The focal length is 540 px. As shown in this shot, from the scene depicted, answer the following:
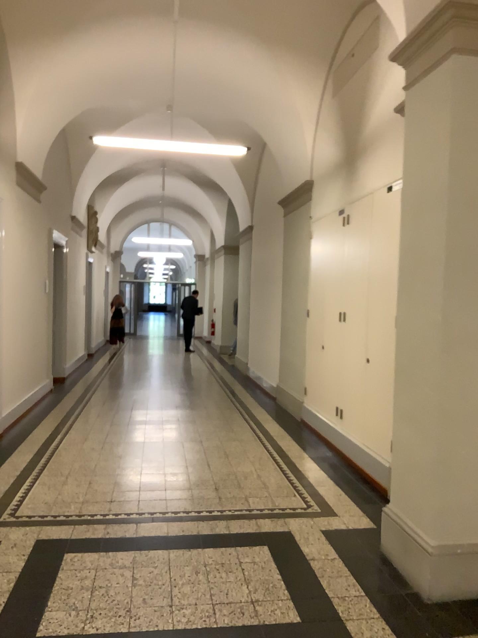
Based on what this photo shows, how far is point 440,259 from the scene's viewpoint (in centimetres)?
275

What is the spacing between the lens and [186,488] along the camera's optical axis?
166 inches

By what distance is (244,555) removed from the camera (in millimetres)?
3129

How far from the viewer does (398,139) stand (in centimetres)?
443

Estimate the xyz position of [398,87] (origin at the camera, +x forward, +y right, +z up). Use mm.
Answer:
(4582, 1354, 1964)

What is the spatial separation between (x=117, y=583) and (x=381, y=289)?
10.3ft

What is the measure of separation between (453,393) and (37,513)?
2.79 meters

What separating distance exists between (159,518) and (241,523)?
558 millimetres

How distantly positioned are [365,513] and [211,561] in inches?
52.4

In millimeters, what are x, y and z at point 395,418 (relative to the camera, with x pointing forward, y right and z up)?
(3191, 928, -604)

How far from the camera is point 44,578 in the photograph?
284 cm

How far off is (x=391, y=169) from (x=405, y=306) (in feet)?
5.93

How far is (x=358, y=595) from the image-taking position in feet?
8.96

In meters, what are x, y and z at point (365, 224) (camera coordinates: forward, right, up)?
(4.91, 1.16, 0.85)

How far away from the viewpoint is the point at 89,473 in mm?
4453

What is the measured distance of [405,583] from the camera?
2.88m

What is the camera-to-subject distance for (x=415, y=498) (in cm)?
299
